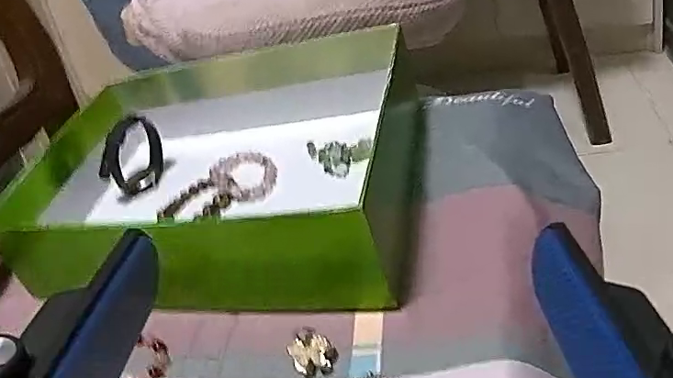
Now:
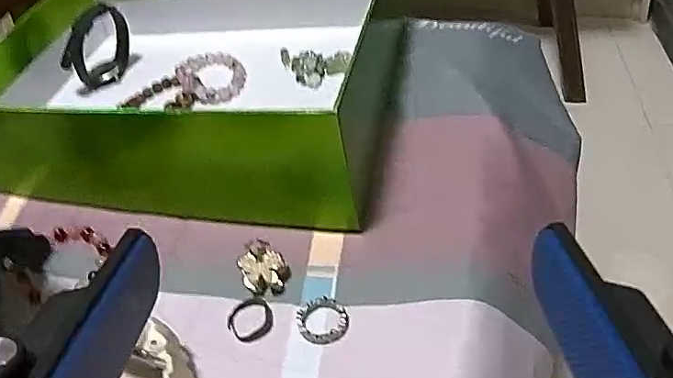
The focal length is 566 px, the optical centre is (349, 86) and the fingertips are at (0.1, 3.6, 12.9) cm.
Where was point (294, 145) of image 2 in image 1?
[327, 237]
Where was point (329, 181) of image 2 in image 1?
[364, 265]
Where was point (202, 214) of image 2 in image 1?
[250, 306]
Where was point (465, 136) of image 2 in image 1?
[486, 207]
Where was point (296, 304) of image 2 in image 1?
out of view
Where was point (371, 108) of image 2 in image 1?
[396, 192]
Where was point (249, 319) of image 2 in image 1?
out of view
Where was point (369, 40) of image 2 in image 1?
[388, 126]
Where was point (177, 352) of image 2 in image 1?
out of view
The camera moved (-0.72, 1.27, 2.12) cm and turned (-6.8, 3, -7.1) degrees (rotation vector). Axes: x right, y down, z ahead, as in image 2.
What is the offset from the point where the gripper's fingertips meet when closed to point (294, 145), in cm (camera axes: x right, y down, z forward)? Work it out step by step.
Same point in image 1: (327, 237)
Lens distortion: too large to triangulate
Depth ≈ 24.4 cm
Right of the camera = (x − centre x) × depth ÷ focal length = (294 − 349) × 24.4 ÷ 566 = -2.4 cm
Down from the camera = (y − centre y) × depth ÷ focal length = (145 − 86) × 24.4 ÷ 566 = 2.5 cm
Offset = (right, down, depth) − fingertips = (-2.4, 2.5, 24.4) − (0.1, 3.6, 12.9) = (-2.5, -1.1, 11.5) cm
If I closed now, would that point be between the fingertips? no
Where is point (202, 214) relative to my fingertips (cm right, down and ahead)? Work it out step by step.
Same point in image 1: (250, 306)
Lens distortion: too large to triangulate
Depth ≈ 28.6 cm
Right of the camera ≈ -7.8 cm
Down from the camera ≈ 6.8 cm
Offset = (right, down, depth) − fingertips = (-7.8, 6.8, 28.6) − (0.1, 3.6, 12.9) = (-7.9, 3.2, 15.7) cm
If I closed now, would that point be between the fingertips? no
